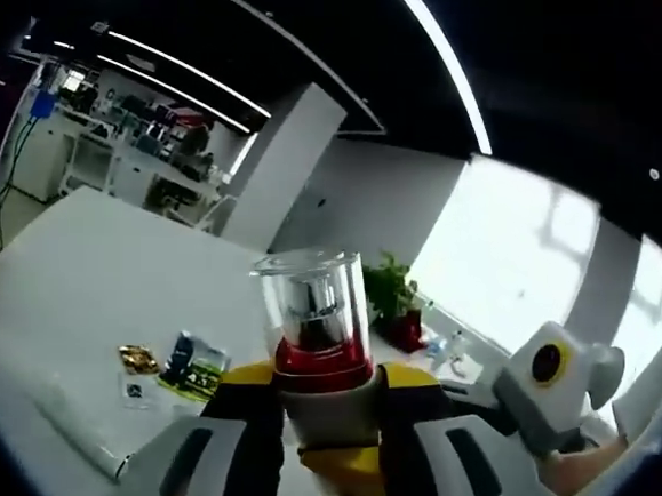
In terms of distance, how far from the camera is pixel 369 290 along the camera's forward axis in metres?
1.043

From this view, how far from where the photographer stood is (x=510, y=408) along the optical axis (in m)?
0.098

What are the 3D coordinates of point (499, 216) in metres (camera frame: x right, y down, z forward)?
(1.787, -0.345, 2.119)

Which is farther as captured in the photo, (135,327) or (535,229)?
(535,229)

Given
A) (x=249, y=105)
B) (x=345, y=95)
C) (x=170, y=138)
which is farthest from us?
(x=249, y=105)

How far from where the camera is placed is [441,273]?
7.788 ft

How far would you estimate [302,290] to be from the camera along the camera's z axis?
76 mm

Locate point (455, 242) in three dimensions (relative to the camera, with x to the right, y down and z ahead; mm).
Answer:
(1339, -62, 2367)

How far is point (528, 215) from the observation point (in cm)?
189.7

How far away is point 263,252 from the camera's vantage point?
3.234 meters

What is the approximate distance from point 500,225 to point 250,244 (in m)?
2.990

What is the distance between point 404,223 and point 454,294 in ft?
3.384

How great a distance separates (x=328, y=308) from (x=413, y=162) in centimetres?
329.5

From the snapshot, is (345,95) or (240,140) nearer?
(345,95)

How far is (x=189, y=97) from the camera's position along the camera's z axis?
3.634 m

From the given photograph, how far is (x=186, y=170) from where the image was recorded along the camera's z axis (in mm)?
2628

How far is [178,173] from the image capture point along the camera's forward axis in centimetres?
250.4

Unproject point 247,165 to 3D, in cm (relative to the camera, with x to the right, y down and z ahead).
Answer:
(-107.3, -107.5, 287.8)

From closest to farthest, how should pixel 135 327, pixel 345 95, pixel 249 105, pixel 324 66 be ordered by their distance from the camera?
1. pixel 135 327
2. pixel 324 66
3. pixel 345 95
4. pixel 249 105

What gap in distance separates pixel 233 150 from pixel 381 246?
3.897m

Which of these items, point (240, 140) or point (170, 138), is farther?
point (240, 140)

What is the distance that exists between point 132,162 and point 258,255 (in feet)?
5.568

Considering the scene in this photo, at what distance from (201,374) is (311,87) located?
3.206 metres
